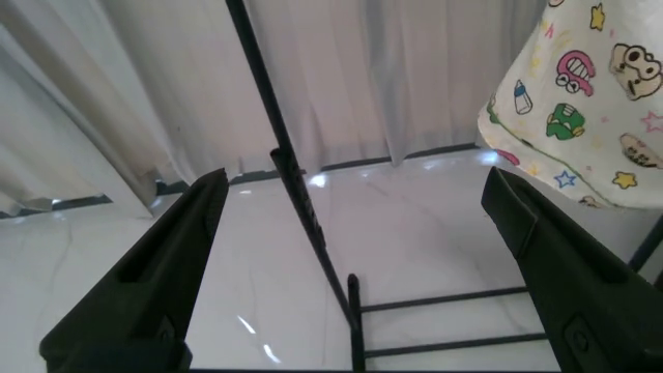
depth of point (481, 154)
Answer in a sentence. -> Its depth is about 1.5 m.
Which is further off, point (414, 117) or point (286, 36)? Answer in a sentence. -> The farther one is point (414, 117).
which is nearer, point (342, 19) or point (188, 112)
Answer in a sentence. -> It looks like point (342, 19) is nearer.
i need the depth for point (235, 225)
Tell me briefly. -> Close to 1.5 m.
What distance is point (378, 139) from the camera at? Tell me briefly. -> Looks like 1.5 m.
